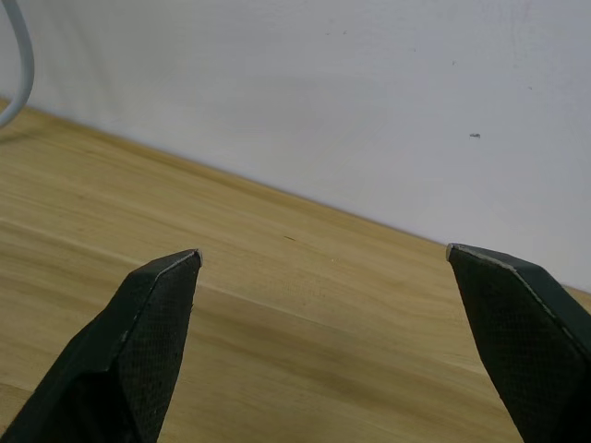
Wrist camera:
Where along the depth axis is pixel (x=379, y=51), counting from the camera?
23.3 centimetres
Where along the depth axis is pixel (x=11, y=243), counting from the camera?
21.4 centimetres
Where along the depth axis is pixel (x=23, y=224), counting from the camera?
22.5 centimetres
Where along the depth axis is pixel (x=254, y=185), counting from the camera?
29.4 centimetres
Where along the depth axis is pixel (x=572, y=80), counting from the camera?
22.1 centimetres
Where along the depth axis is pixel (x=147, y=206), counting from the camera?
26.0 centimetres
